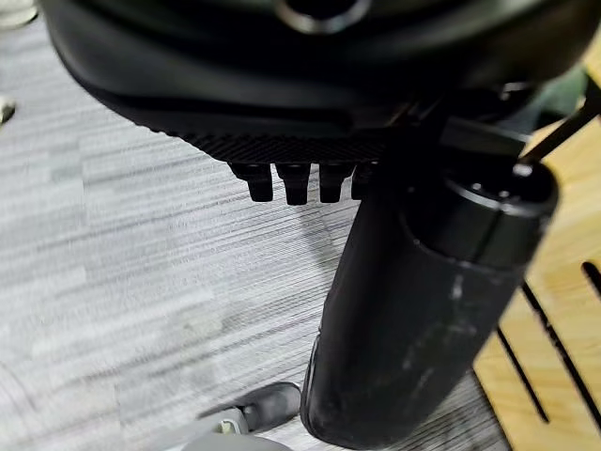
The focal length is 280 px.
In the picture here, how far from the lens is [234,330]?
565 millimetres

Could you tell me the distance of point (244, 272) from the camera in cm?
61.0

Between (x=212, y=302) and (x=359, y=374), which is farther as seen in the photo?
(x=212, y=302)

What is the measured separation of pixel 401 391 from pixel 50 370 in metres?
0.699

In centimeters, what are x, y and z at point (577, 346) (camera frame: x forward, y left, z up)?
(32.6, -30.2, -12.4)

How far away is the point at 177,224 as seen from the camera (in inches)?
25.10

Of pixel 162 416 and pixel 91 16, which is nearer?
pixel 91 16

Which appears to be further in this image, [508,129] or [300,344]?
[300,344]

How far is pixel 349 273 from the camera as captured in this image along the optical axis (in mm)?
68

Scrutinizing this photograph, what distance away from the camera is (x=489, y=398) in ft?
1.774

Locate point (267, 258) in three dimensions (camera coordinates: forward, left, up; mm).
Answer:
(627, 108, -45)

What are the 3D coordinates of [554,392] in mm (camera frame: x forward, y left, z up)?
(377, -318, -205)

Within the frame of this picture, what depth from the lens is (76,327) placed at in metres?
0.538

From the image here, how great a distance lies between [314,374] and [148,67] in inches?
3.41

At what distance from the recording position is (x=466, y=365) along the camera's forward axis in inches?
2.64

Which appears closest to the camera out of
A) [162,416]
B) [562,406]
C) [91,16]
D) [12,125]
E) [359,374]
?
[91,16]

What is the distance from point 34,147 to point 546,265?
1047 millimetres

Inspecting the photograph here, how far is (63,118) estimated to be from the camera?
28.46 inches

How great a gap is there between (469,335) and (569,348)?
0.401 metres

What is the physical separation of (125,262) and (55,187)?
0.861 ft

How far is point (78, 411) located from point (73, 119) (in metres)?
0.684

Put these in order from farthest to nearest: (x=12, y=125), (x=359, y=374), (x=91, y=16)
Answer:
(x=12, y=125), (x=359, y=374), (x=91, y=16)

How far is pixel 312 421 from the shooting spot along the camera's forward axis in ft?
0.304
